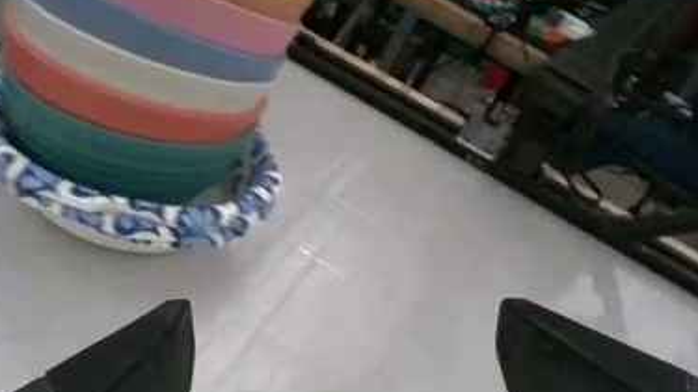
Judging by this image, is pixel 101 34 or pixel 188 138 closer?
pixel 101 34

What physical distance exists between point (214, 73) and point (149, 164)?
5.9cm

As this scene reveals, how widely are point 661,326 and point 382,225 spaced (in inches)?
12.53

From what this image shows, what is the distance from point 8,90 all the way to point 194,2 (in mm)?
127

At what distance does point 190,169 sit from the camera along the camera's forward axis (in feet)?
1.058

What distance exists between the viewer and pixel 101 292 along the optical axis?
0.322 m

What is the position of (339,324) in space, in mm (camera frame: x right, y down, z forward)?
(-7, 86, 400)

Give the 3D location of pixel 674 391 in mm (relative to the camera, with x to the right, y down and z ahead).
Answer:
(38, 23, 73)

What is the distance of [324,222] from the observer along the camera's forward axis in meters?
0.501

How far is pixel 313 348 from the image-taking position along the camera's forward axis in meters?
0.368

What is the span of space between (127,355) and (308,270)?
358mm

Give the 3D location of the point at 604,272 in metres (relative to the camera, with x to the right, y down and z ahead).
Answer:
(0.277, 0.085, 0.685)

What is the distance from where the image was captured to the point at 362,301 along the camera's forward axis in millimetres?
432

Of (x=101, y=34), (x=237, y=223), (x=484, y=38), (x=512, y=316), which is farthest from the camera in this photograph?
(x=484, y=38)

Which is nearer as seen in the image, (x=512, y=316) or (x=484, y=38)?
(x=512, y=316)

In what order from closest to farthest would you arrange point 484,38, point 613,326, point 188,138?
1. point 188,138
2. point 613,326
3. point 484,38

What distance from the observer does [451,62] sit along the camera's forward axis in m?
2.782

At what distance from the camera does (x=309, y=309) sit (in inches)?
15.67

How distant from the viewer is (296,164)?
0.566 metres

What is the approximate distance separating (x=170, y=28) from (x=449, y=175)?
1.592 feet

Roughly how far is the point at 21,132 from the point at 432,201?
16.46 inches

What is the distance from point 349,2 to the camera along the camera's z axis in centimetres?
301.8

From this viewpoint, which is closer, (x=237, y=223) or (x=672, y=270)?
(x=237, y=223)
